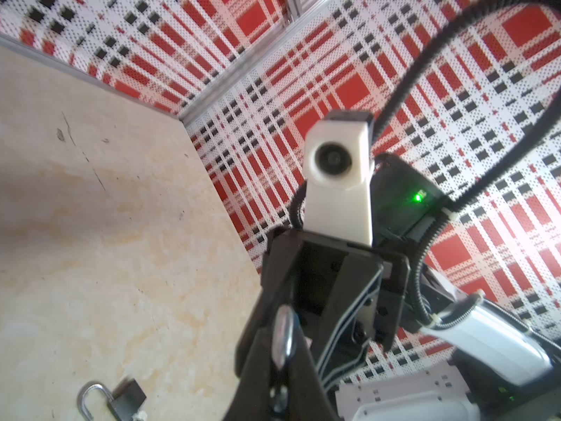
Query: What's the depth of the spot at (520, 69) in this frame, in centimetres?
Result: ~55.0 cm
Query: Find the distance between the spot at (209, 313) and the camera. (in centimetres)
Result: ~46.1 cm
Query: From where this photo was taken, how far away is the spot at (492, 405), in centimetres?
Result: ~31.8 cm
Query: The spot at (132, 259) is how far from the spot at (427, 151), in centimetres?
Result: ~69.7 cm
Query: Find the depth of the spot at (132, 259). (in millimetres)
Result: ~376 mm
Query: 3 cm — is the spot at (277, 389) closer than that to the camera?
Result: No
